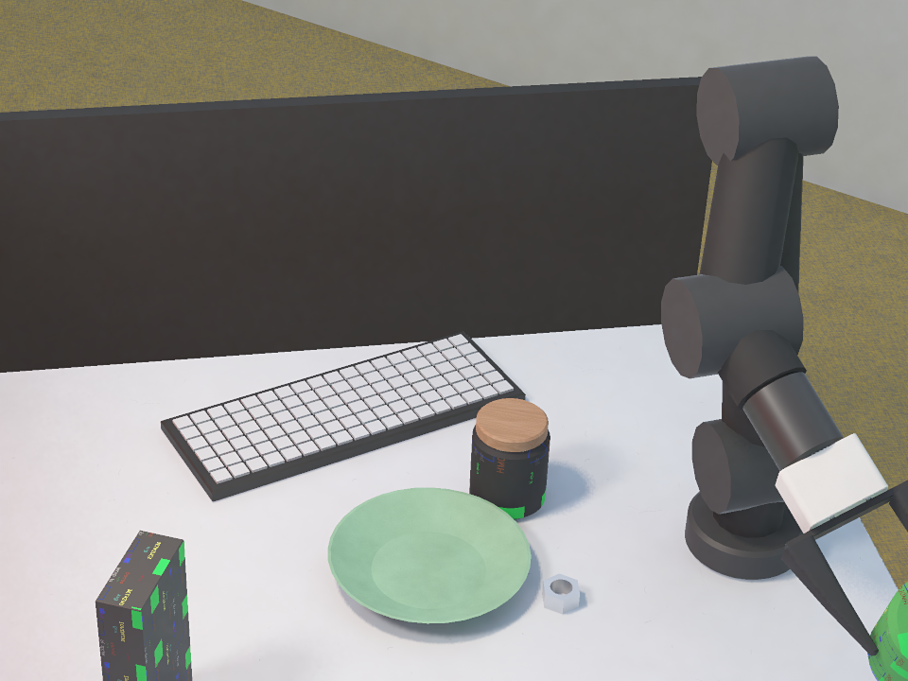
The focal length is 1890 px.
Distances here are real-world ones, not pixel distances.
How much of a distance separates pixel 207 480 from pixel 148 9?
3.116 metres

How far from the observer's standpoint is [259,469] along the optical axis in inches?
73.64

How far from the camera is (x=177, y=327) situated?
7.510 feet

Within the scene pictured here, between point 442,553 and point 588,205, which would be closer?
point 442,553

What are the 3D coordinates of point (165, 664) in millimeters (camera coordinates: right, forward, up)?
(-236, 1547, -265)

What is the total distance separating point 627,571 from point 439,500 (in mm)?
194

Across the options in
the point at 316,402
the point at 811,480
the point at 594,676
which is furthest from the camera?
the point at 316,402

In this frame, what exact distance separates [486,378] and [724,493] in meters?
0.358

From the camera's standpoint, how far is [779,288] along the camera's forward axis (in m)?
1.599

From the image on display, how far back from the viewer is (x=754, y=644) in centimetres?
171.7

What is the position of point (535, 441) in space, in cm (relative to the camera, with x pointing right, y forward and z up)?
(7.8, 179.5, -9.5)

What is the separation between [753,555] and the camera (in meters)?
1.767

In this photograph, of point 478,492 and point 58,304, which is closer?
point 478,492

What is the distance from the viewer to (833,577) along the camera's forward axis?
1528mm

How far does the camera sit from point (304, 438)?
6.269 feet

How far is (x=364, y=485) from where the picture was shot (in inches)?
74.02

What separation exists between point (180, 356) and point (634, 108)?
62.6 centimetres
